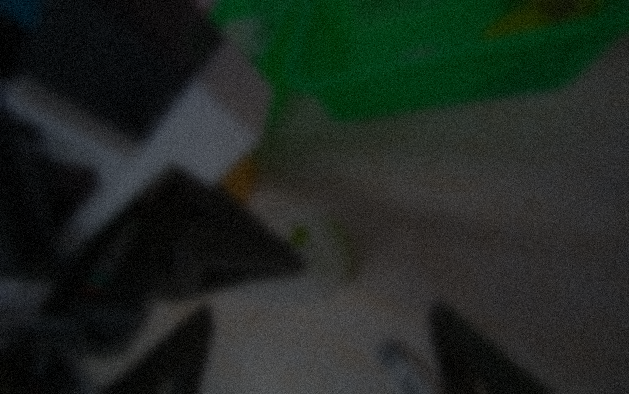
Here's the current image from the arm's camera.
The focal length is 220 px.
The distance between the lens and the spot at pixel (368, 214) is 10.8 in.
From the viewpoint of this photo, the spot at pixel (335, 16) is 15.6 in away.
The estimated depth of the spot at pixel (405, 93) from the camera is 10.8 in.
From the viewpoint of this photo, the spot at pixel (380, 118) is 13.0 in away.
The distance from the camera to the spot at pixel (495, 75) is 9.3 in.
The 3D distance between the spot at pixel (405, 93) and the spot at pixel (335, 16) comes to 9.1 in.
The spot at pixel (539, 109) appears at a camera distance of 10.0 in.
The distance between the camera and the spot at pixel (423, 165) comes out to 10.8 in.
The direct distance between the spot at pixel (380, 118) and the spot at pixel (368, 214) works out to 5.7 in.
